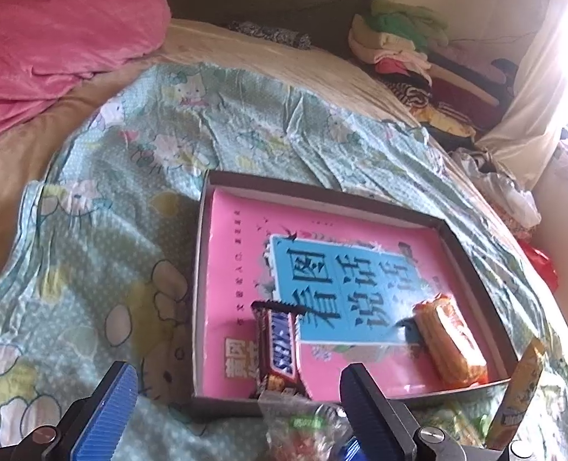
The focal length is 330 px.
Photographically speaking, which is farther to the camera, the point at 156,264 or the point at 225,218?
the point at 225,218

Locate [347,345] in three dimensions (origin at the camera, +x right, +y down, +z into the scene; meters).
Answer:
(0.051, 0.088, 0.246)

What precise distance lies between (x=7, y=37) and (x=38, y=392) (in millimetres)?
549

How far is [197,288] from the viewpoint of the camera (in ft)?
0.764

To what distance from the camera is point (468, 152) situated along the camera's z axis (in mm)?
1511

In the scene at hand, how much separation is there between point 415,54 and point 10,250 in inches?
72.51

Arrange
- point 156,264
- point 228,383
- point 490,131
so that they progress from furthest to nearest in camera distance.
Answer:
1. point 490,131
2. point 156,264
3. point 228,383

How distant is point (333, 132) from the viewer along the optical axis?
0.581 m

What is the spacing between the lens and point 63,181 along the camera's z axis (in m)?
0.281

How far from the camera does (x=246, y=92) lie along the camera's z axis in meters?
0.572

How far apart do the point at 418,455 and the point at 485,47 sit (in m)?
2.244

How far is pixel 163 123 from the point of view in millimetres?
443

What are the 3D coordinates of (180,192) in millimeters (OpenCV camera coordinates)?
(-101, -40, 320)

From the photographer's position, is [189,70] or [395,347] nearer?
[395,347]

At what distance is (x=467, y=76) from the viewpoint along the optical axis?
1.524 meters

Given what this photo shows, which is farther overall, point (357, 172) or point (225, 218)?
point (357, 172)

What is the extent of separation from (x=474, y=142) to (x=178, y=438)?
190.9cm

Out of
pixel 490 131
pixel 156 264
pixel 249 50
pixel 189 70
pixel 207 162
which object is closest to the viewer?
pixel 156 264

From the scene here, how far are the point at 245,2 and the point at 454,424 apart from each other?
6.585ft

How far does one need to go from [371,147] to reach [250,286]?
433 mm

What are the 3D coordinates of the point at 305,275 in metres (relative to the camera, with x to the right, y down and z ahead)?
(0.019, 0.039, 0.291)

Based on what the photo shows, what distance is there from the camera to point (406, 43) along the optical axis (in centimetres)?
147.7

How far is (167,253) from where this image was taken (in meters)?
0.262
